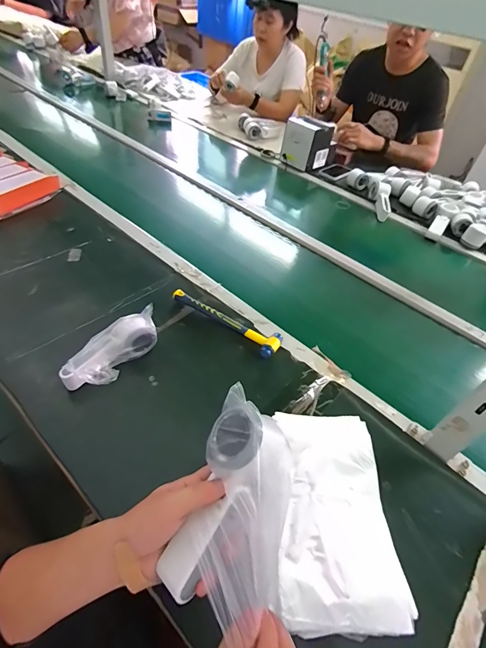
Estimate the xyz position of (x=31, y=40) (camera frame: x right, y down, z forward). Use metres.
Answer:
(-1.233, -1.654, 2.022)

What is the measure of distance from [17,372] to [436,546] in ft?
2.231

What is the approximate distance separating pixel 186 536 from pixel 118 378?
33.6cm

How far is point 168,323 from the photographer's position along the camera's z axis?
2.283 ft

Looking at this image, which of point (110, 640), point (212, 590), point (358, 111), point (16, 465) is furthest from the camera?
point (358, 111)

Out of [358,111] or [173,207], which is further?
[173,207]

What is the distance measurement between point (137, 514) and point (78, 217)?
0.833 meters

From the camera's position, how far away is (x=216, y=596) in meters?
0.281

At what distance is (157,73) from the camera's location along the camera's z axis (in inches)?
67.67

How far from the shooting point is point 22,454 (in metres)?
1.240

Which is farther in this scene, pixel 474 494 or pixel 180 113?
pixel 180 113

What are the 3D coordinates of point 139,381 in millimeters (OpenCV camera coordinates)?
(-178, 98, 593)

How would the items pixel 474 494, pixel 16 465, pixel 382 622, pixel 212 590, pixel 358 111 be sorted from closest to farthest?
pixel 212 590
pixel 382 622
pixel 474 494
pixel 16 465
pixel 358 111

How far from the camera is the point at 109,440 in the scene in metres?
0.546

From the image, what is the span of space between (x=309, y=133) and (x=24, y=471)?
60.23 inches

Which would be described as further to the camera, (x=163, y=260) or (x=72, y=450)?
(x=163, y=260)

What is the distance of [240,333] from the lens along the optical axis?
2.209 ft

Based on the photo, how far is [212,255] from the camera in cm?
235.6

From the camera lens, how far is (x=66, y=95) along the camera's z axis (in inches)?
66.09

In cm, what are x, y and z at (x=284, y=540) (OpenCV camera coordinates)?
(4.7, 24.7, 39.4)

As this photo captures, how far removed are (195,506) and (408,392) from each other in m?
0.499

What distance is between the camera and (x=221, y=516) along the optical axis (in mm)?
306

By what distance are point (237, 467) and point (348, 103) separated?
168.2 cm
